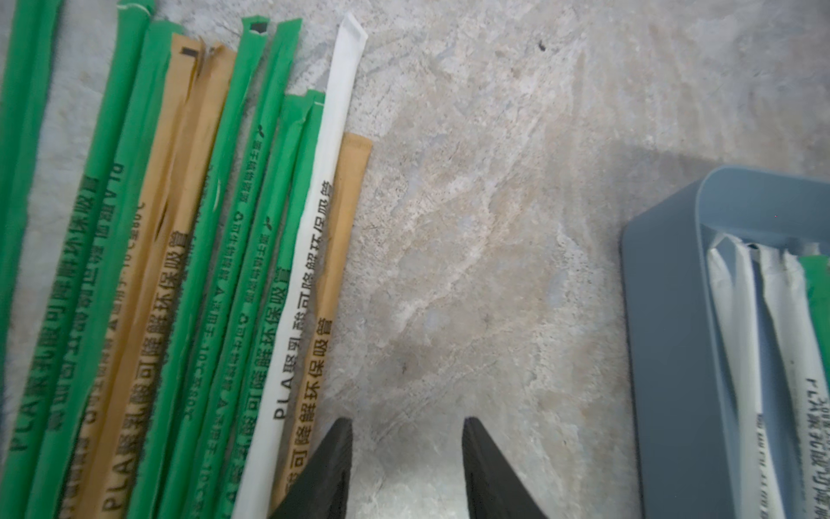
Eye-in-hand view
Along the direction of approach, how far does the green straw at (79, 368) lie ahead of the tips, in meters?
Around 0.012 meters forward.

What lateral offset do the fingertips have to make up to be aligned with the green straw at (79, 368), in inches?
Looks like 4.5 inches left.

